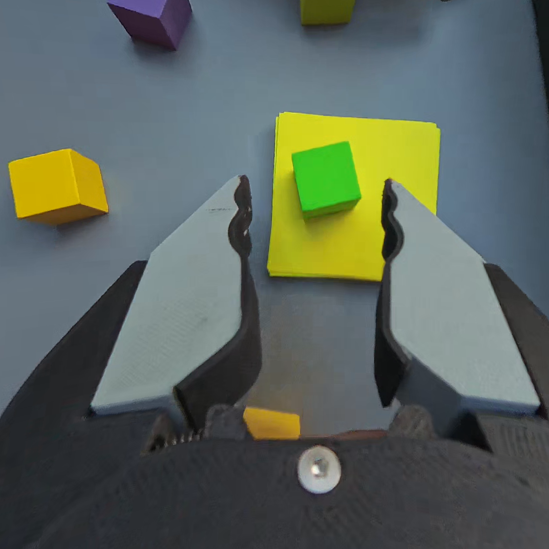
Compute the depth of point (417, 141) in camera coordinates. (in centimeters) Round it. 16
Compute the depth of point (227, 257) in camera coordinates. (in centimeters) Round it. 10
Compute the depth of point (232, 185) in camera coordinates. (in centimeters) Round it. 13
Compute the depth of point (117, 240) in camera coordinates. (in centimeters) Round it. 18
